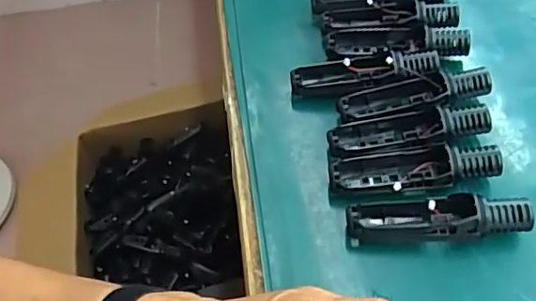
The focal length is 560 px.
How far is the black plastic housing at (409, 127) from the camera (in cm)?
43.5
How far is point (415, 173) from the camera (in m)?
0.393
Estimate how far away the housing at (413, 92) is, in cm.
45.1
